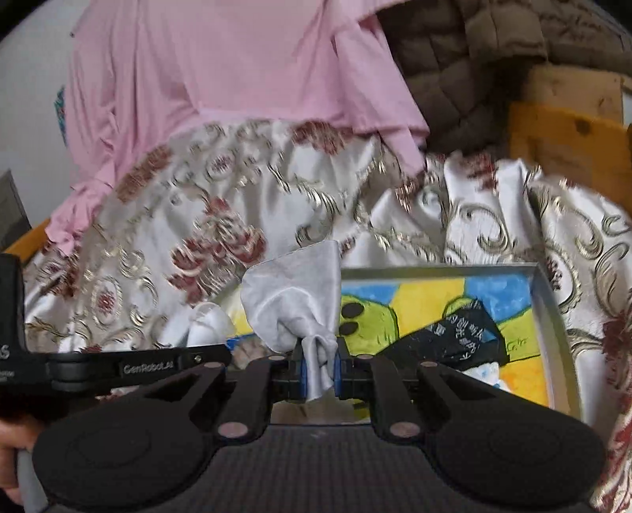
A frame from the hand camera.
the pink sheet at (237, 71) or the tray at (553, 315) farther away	The pink sheet.
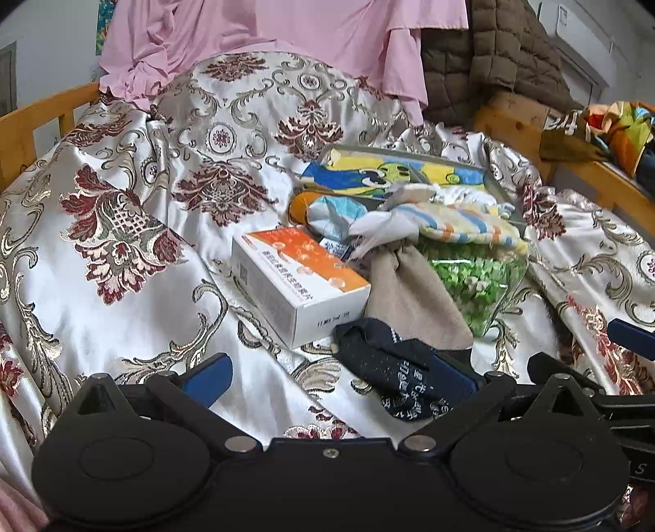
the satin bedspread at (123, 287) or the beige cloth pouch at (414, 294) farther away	The beige cloth pouch.
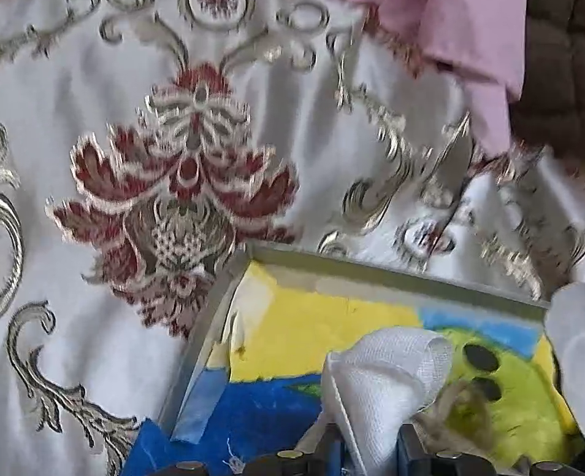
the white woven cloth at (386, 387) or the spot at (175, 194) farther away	The spot at (175, 194).
